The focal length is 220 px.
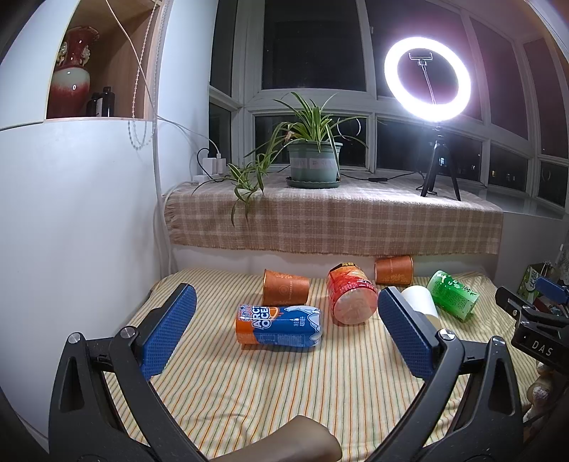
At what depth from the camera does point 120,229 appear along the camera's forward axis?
0.375 metres

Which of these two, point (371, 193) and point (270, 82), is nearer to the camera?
point (371, 193)

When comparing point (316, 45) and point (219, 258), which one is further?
point (316, 45)

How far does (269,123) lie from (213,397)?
4.097ft

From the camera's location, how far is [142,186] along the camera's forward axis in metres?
0.440

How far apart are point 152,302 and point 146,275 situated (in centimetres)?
10.5

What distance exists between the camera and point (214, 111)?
0.907 meters

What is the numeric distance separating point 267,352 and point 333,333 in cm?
11.6

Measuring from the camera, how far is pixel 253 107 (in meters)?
1.094

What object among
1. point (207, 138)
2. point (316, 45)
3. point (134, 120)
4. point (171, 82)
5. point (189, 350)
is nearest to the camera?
point (189, 350)

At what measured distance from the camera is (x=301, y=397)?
219 millimetres

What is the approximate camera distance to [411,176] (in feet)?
3.379

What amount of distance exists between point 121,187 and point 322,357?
1.653 feet

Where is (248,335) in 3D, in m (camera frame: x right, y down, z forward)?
(-0.054, 0.161, 0.288)

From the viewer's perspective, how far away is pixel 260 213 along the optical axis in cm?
48.2

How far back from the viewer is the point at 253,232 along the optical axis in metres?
0.498

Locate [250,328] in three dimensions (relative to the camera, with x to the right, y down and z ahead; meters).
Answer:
(-0.050, 0.149, 0.289)
